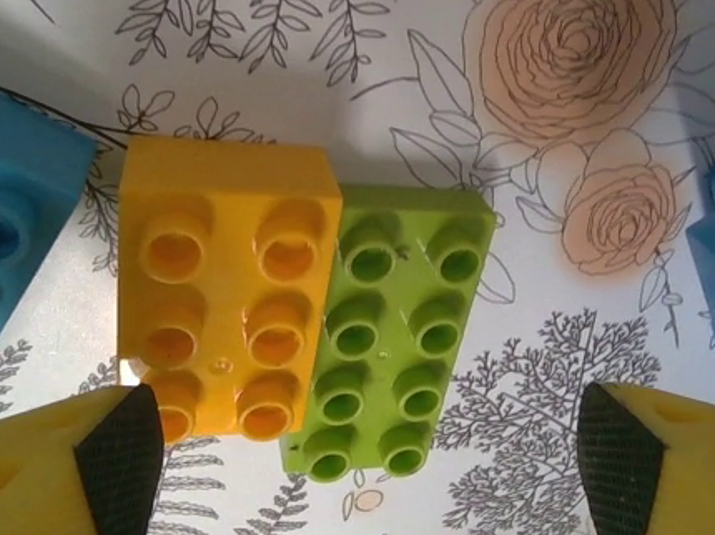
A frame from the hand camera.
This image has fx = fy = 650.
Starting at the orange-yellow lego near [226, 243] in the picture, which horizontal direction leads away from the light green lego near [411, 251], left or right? left
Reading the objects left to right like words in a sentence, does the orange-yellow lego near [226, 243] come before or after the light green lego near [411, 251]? before
